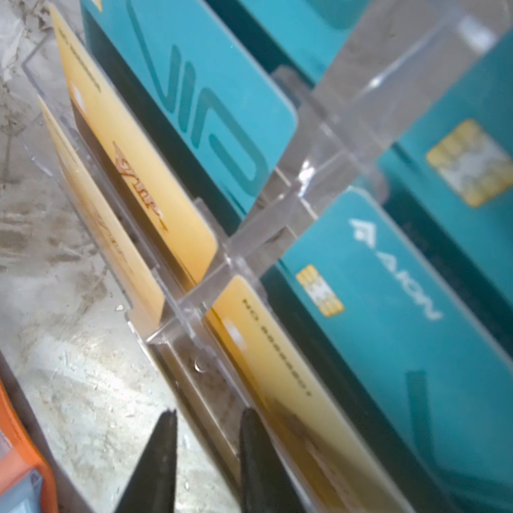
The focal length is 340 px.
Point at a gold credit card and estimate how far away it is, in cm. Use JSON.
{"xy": [160, 194], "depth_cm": 9.6}
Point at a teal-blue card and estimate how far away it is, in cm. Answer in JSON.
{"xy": [227, 108], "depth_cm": 7.0}
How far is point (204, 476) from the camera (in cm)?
14.2
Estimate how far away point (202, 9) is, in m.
0.063
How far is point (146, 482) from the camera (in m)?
0.069
